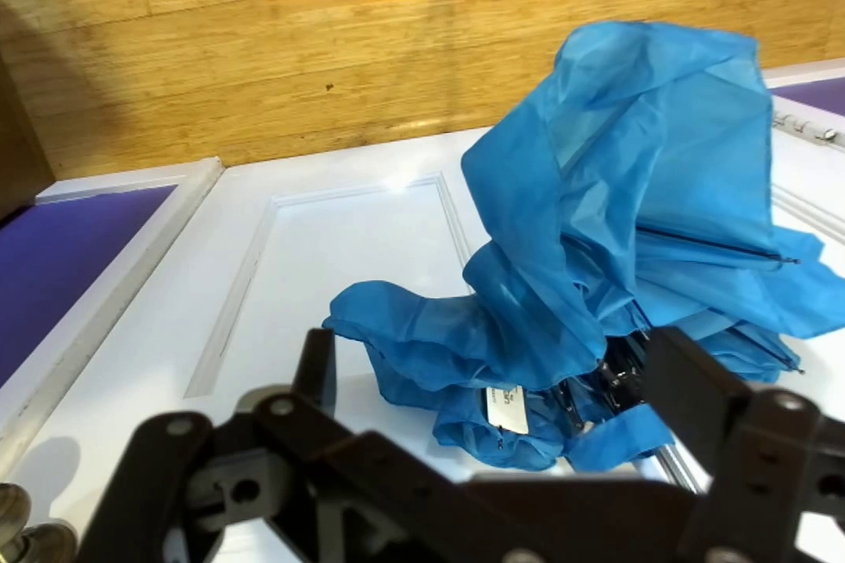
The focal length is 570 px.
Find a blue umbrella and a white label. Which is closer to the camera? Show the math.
Blue umbrella: pixel (605, 204), depth ~ 32.9 cm
White label: pixel (507, 410), depth ~ 38.0 cm
Comparison: 32.9 < 38.0
Closer: blue umbrella
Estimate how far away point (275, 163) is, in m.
1.19
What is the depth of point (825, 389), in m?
0.40
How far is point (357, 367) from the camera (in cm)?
52.9
